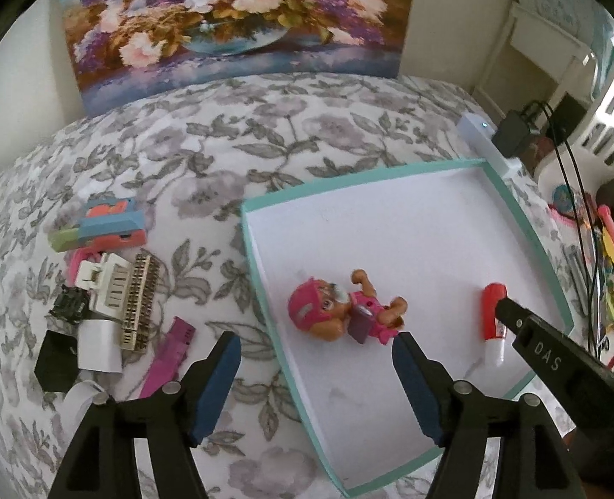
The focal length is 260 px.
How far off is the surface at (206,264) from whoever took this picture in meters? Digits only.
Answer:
0.207
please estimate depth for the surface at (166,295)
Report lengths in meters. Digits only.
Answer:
0.193
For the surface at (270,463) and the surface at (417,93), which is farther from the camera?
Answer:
surface at (417,93)
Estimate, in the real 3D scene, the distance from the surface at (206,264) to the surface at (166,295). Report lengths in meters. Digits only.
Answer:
0.044
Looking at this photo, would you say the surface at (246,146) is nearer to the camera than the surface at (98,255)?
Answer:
No.
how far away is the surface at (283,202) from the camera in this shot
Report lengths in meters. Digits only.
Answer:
0.216
